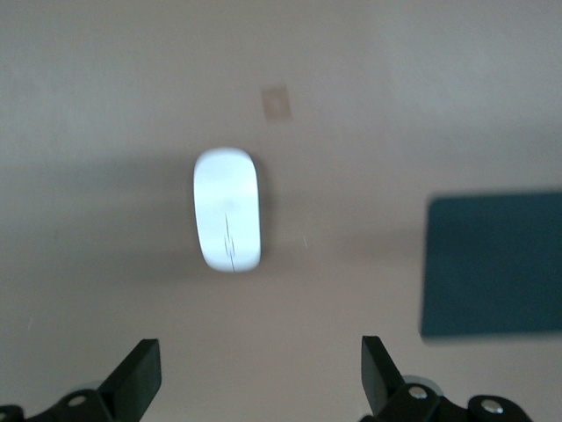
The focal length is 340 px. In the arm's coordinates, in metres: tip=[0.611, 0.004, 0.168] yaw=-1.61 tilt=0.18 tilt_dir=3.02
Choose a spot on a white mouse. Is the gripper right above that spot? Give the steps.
White mouse: at (225, 178)
Spot straight below the gripper: (275, 228)
Gap right in the picture ≈ -0.045 m
Gap up in the picture ≈ 0.053 m
Picture right, in the arm's axes = (cos(yaw), sin(yaw)) = (cos(-1.61), sin(-1.61)) = (-0.039, -0.999)
Picture up, in the arm's axes = (-sin(yaw), cos(yaw)) = (0.999, -0.039)
Move = gap right × picture right + gap up × picture up = -0.045 × (-0.039, -0.999) + 0.053 × (0.999, -0.039) = (0.055, 0.043) m
Target = tip + move = (0.611, 0.004) + (0.055, 0.043) = (0.666, 0.047) m
Length of the move = √(0.055² + 0.043²) = 0.070 m
Lined up (within 0.02 m)? 0.070 ≥ 0.02, so no
